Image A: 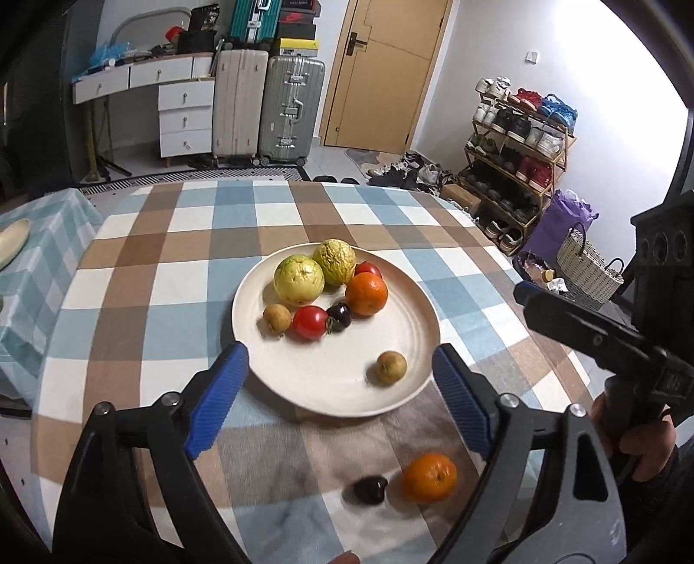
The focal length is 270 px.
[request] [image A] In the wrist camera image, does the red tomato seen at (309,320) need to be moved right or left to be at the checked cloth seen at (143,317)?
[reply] Left
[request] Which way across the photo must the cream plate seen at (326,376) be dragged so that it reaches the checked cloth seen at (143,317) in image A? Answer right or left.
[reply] Left
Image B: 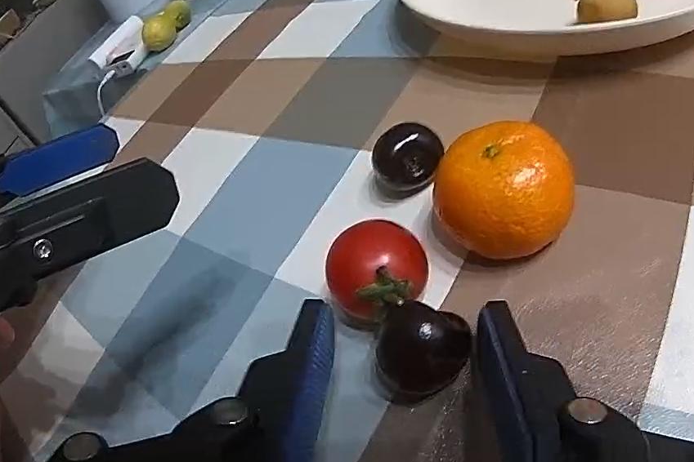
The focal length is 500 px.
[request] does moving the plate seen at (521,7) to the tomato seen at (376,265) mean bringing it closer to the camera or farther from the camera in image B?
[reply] Closer
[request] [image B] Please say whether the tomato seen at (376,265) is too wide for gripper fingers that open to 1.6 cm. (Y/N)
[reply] Y
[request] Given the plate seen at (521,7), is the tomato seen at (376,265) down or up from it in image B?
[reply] Down
